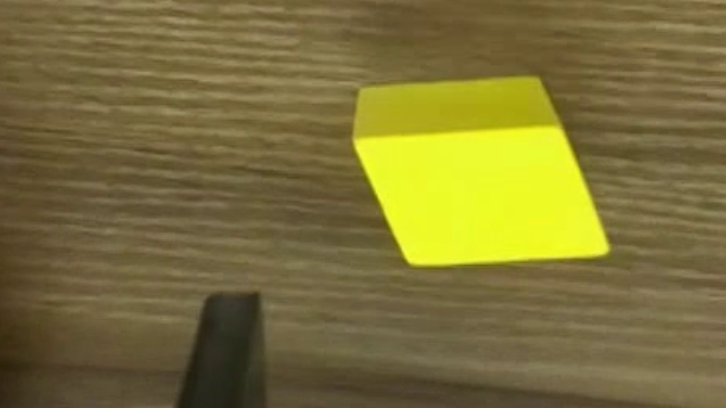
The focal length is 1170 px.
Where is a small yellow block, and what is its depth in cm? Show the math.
Position in the image: (464, 147)
Edges: (369, 178), (577, 165)
Apparent span = √((577 − 369)² + (178 − 165)²) = 208 px
True span ≈ 4.1 cm
Depth = focal length × true span / apparent span = 1170 × 4.1 / 208 = 23.1 cm
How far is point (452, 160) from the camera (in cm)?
23.0
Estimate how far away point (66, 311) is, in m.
0.290
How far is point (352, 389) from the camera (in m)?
0.294
